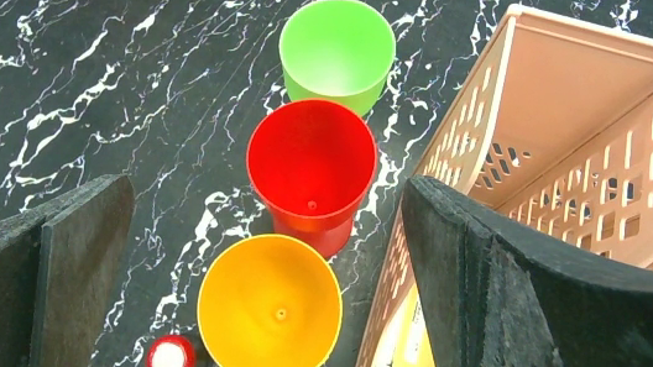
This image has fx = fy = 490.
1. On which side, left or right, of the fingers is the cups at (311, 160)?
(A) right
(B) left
A
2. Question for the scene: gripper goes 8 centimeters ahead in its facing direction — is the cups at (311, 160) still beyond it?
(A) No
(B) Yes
B
